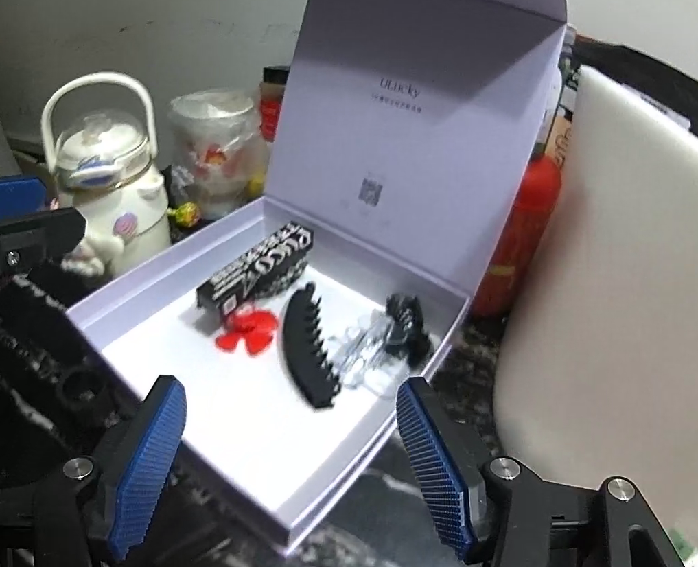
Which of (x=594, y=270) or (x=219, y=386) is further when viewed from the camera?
(x=219, y=386)

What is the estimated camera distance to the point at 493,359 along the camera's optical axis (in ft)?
1.192

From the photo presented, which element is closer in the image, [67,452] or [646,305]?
[646,305]

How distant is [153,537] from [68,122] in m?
0.909

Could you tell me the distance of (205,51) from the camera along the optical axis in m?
0.559

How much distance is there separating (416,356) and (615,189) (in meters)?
0.190

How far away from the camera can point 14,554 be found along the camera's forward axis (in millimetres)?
166

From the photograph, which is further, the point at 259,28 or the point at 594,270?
the point at 259,28

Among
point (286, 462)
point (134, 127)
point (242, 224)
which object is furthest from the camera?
point (242, 224)

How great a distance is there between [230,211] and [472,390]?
12.65 inches

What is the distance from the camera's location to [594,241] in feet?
0.745

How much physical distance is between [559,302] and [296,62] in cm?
29.7

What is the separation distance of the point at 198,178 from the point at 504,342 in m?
0.353

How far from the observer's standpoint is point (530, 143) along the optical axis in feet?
0.886

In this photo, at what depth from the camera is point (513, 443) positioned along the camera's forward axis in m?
0.284

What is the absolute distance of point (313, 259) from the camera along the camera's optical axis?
16.09 inches

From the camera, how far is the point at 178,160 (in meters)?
0.422

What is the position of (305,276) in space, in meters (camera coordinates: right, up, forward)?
(-0.042, 0.007, 0.406)

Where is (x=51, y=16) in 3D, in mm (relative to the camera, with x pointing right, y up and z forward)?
(-603, 566, 589)

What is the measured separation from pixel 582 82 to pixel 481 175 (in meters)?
0.121

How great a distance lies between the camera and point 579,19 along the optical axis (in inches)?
14.60

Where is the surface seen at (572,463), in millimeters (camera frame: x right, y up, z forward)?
(151, -118, 235)

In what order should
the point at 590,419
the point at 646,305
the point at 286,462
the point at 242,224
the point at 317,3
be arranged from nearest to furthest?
the point at 646,305
the point at 590,419
the point at 286,462
the point at 317,3
the point at 242,224
